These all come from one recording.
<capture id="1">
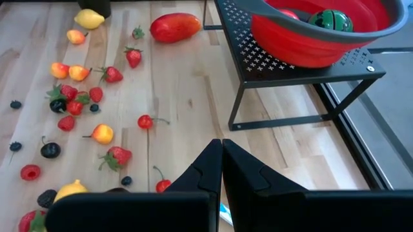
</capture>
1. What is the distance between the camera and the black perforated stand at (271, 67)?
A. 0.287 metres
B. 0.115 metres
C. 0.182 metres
A. 0.287 metres
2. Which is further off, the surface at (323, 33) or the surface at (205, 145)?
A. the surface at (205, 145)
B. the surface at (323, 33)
A. the surface at (205, 145)
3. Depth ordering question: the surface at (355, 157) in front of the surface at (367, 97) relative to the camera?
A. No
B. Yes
B. Yes
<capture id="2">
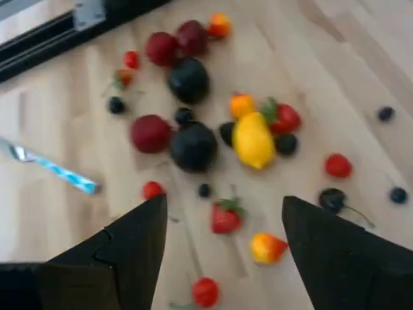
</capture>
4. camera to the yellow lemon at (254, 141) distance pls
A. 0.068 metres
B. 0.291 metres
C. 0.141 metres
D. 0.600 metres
B. 0.291 metres
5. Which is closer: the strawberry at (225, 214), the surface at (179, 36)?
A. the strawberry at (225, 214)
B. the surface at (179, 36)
A. the strawberry at (225, 214)
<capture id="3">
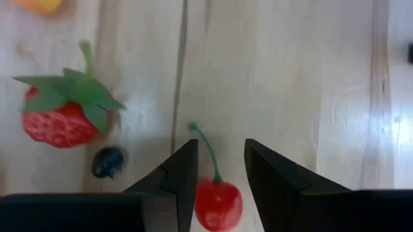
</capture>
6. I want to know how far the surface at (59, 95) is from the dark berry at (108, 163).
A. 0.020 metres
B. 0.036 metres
B. 0.036 metres
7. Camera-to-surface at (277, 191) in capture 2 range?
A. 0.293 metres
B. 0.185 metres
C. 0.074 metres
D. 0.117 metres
A. 0.293 metres
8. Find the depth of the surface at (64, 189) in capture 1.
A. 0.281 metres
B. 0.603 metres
A. 0.281 metres
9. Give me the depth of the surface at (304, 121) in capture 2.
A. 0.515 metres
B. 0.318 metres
B. 0.318 metres
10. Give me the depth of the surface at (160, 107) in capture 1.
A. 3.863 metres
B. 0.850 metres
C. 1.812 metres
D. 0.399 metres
D. 0.399 metres
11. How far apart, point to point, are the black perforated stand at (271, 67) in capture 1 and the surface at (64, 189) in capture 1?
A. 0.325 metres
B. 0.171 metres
A. 0.325 metres
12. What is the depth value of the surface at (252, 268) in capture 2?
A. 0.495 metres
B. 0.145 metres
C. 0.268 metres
C. 0.268 metres
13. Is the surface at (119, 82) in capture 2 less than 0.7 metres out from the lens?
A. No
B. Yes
B. Yes
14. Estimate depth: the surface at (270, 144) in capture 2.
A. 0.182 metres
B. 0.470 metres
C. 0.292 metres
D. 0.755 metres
C. 0.292 metres
